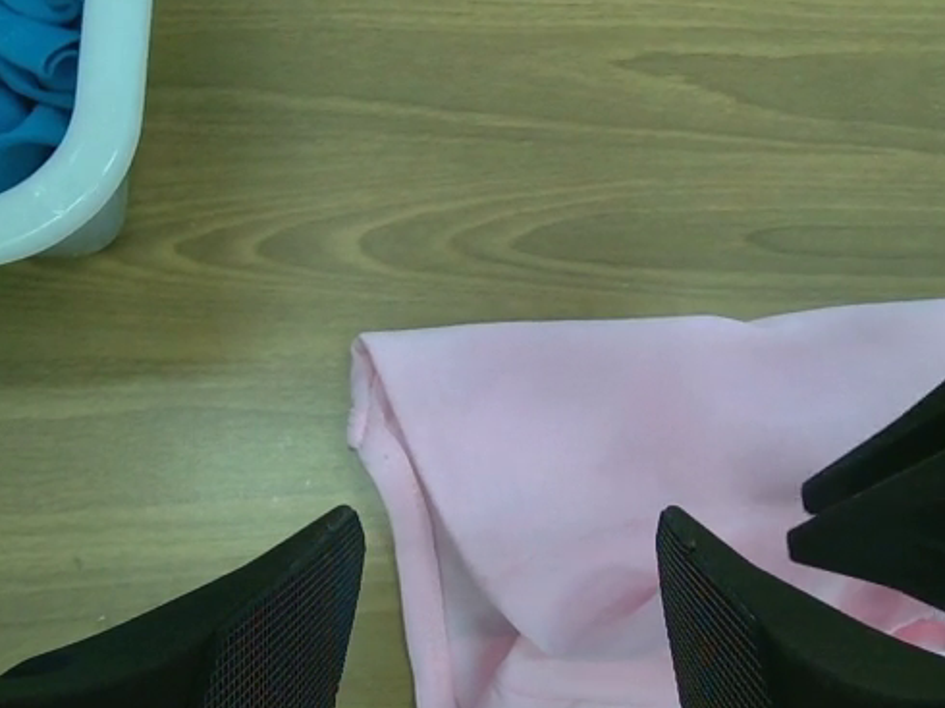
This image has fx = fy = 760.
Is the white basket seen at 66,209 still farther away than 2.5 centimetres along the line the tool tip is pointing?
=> yep
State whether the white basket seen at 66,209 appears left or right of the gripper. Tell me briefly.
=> Easy: left.
